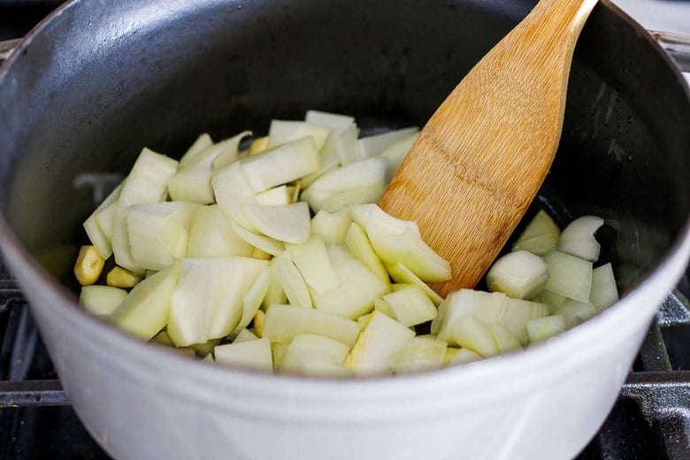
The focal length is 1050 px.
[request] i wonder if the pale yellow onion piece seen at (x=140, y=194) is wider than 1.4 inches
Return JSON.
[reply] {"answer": false}
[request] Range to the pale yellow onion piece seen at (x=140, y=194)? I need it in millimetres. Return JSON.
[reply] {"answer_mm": 373}
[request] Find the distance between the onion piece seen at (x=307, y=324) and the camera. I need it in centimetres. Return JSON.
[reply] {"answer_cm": 32.2}
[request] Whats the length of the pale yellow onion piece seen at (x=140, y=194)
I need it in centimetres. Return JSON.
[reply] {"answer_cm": 4.1}
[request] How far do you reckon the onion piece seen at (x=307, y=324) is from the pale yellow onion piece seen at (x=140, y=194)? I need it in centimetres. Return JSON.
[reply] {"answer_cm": 9.0}
